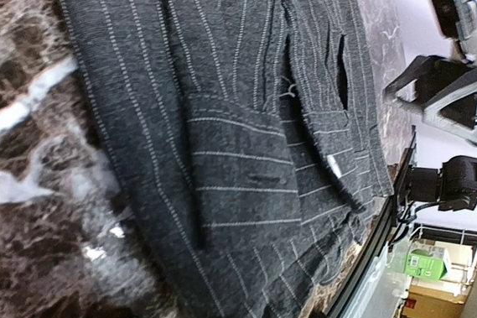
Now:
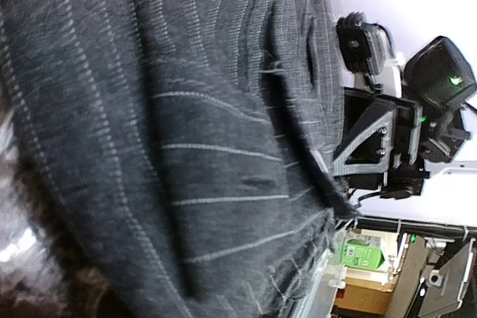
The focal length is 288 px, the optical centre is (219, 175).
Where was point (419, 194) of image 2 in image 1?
[473, 208]
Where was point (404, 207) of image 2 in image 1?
[467, 218]
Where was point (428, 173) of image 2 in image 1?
out of view
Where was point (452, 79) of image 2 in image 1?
out of view
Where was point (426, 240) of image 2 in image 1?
out of view
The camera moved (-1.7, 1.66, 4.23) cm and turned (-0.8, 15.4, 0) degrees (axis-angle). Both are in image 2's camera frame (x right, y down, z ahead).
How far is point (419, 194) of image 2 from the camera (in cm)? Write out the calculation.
Match in image 1: (473, 208)
Lens distortion: too large to triangulate
Depth ≈ 38.9 cm
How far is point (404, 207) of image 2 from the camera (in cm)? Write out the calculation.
Match in image 1: (467, 218)
Lens distortion: too large to triangulate
Depth ≈ 65.8 cm
